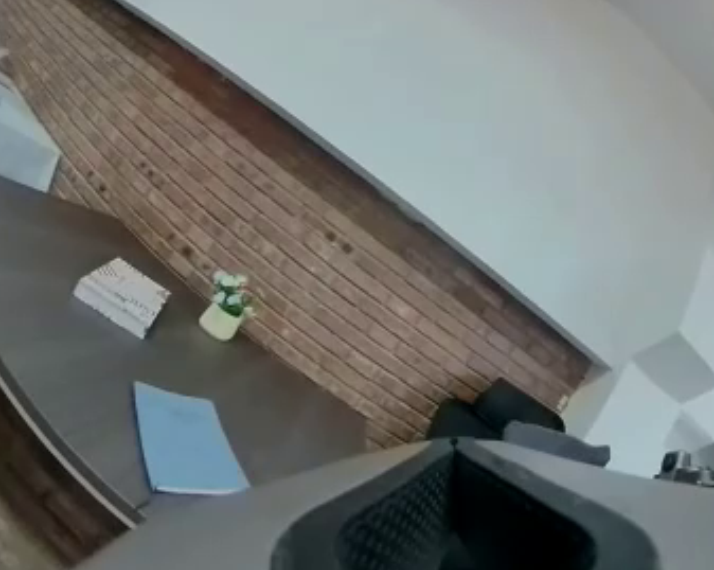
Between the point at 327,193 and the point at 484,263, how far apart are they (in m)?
0.598

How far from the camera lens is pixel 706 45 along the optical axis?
76.2 centimetres

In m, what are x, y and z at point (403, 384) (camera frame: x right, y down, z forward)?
(0.154, 0.352, 1.090)

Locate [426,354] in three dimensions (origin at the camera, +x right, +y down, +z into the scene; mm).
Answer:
(240, 250, 1094)

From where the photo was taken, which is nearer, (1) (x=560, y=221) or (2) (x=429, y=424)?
(1) (x=560, y=221)

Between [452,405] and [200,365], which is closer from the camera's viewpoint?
[200,365]

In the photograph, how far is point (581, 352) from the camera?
1068 millimetres

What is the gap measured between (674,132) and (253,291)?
2.004 meters

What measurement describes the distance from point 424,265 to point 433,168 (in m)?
0.339

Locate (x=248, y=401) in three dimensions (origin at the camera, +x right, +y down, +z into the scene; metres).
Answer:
(-0.254, 0.262, 0.722)

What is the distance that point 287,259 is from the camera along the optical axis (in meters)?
1.128

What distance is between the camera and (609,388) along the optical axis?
35.14 inches

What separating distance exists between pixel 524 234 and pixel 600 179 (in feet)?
1.438

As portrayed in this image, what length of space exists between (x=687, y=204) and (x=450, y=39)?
51.01 inches

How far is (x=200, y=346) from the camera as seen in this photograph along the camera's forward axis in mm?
808

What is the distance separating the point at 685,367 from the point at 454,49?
1.517 metres

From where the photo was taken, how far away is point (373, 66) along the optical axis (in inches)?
39.84

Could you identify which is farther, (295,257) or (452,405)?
(295,257)

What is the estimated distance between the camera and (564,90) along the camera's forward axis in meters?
0.986

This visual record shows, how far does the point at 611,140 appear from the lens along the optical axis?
0.966m

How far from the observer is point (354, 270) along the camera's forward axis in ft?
3.672
